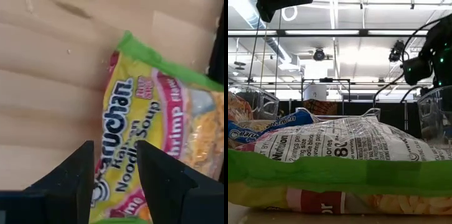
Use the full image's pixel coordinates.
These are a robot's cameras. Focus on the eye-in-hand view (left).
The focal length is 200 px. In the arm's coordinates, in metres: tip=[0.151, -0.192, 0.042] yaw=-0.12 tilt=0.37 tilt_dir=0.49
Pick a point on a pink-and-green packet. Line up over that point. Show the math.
Pink-and-green packet: at (168, 124)
Spot straight below the gripper: (88, 124)
Gap right in the image ≈ 0.054 m
Gap up in the image ≈ 0.003 m
Image right, in the arm's axes = (cos(yaw), sin(yaw)) = (cos(-0.12), sin(-0.12)) = (0.993, -0.120)
Image up, in the arm's axes = (-sin(yaw), cos(yaw)) = (0.120, 0.993)
Move = gap right * image right + gap up * image up = 0.054 * (0.993, -0.120) + 0.003 * (0.120, 0.993) = (0.054, -0.004) m
New position = tip + move = (0.151, -0.192) + (0.054, -0.004) = (0.205, -0.196) m
Distance to move = sqrt(0.054^2 + (-0.004)^2) = 0.054 m
Lined up before moving (within 0.02 m)? 0.054 >= 0.02, so no
